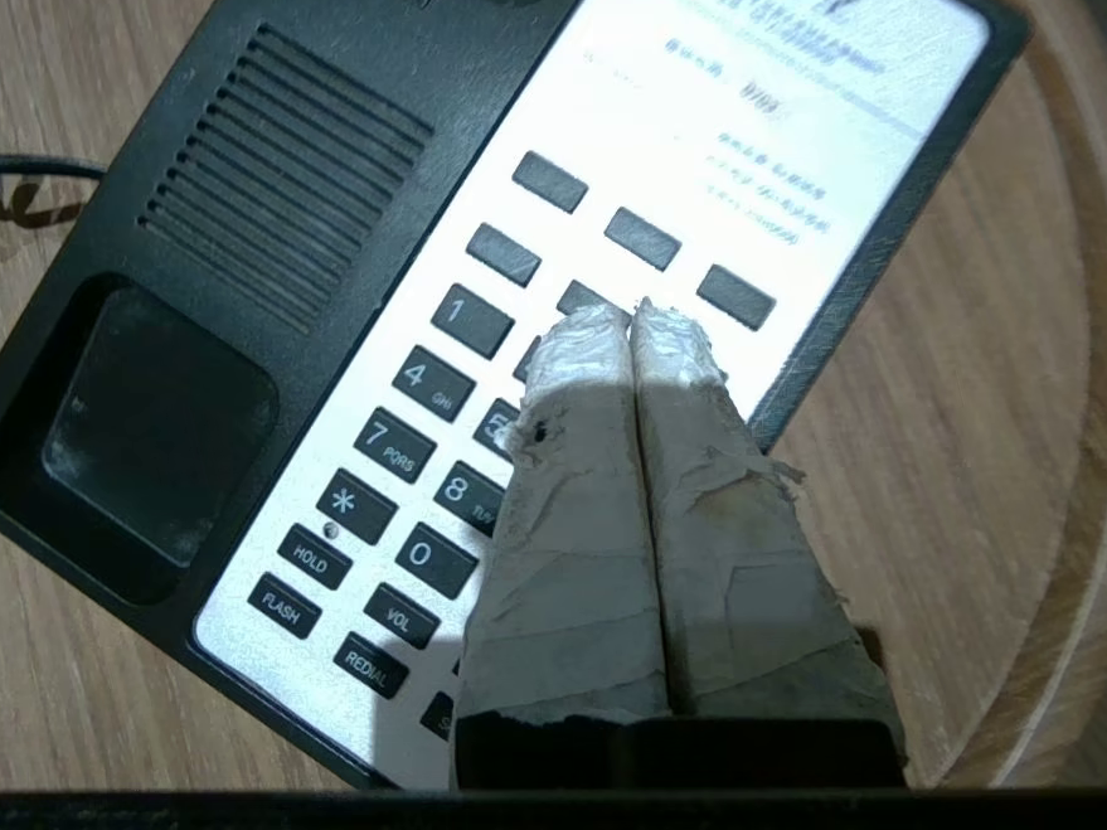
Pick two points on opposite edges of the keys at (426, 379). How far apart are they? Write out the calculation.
Real span ~ 1.5 cm
Edges: (404, 364), (463, 404)
Apparent span = sqrt((463 - 404)**2 + (404 - 364)**2) = 71 px
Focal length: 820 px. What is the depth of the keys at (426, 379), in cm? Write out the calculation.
Depth = focal length * real span / apparent span = 820 * 1.5 / 71 = 17.3 cm
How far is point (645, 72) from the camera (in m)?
0.162
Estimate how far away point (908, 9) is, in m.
0.158
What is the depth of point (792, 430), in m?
0.208
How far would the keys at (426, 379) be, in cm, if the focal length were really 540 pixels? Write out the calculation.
Depth = focal length * real span / apparent span = 540 * 1.5 / 71 = 11.4 cm
